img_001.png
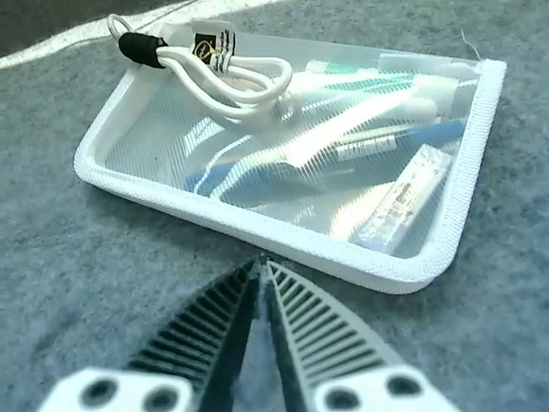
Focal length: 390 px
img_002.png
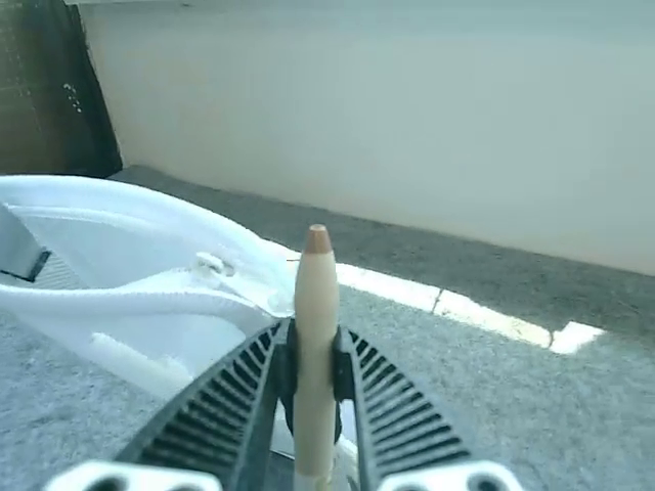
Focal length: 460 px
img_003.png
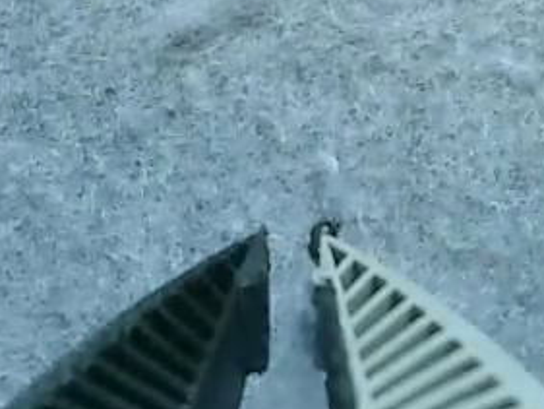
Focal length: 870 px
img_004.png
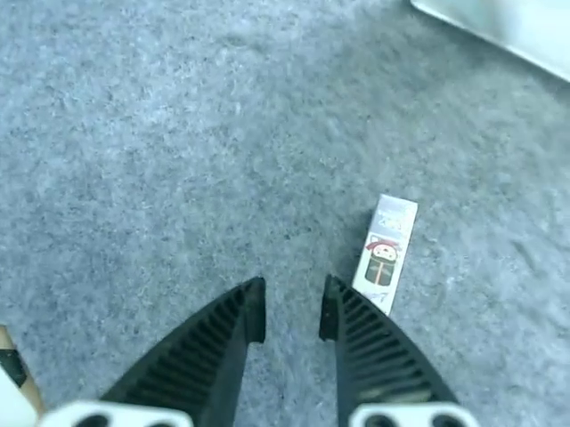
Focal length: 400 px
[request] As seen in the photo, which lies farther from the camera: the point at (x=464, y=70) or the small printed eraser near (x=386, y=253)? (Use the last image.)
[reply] The point at (x=464, y=70)
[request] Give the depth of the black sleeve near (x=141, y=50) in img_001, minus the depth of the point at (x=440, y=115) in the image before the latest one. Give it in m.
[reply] 0.044 m
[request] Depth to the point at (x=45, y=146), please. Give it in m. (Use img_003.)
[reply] 0.210 m
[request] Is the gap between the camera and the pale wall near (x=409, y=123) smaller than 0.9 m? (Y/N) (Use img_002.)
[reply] Y
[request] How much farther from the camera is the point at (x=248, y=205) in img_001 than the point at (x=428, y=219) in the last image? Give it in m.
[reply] 0.033 m
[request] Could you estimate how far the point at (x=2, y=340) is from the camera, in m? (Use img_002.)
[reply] 0.403 m
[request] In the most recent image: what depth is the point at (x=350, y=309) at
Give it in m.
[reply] 0.112 m
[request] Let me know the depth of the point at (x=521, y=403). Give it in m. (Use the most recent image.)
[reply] 0.147 m
